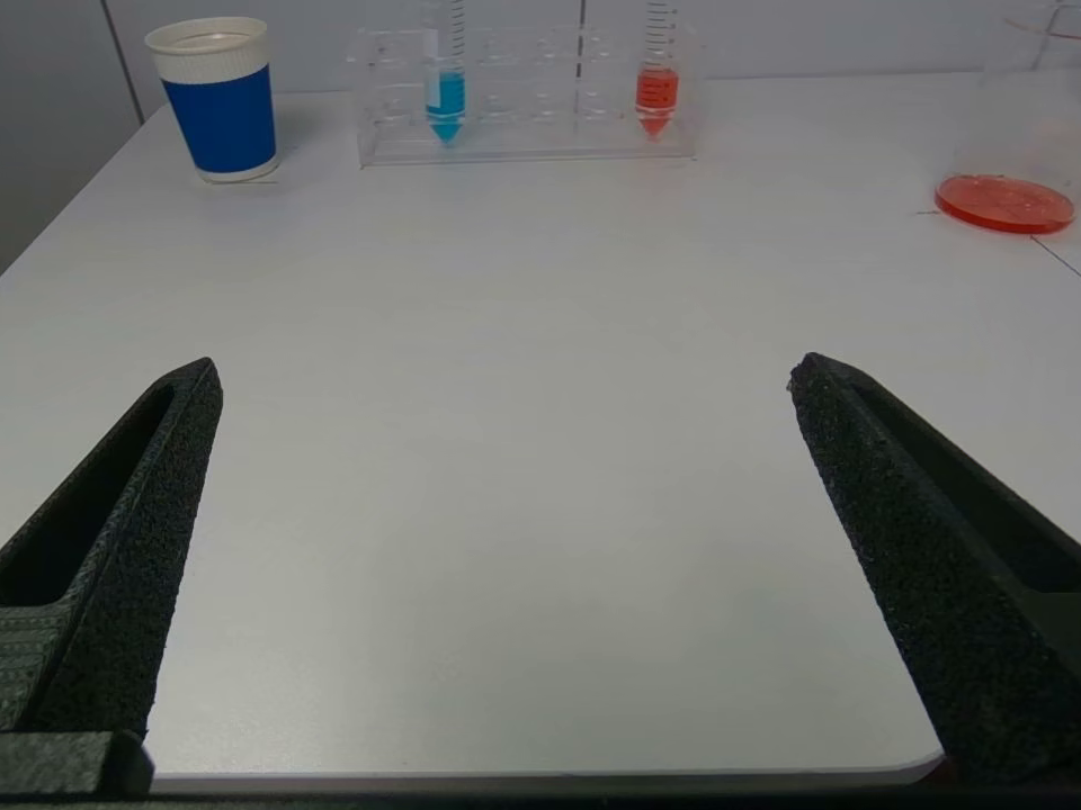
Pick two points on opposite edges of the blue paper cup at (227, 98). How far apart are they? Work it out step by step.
Actual span ≈ 6.5 cm
Endpoints: (171, 104), (270, 95)
Span in pixels = √((270 - 171)² + (104 - 95)²) = 99 px
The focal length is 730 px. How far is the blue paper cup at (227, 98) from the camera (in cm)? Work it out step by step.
Depth = focal length × actual span / span in pixels = 730 × 6.5 / 99 = 47.9 cm
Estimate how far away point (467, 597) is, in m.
0.26
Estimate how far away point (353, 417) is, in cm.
32.8
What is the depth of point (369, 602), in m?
0.26
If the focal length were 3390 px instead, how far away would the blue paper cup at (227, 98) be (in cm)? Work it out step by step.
Depth = focal length × actual span / span in pixels = 3390 × 6.5 / 99 = 222.6 cm
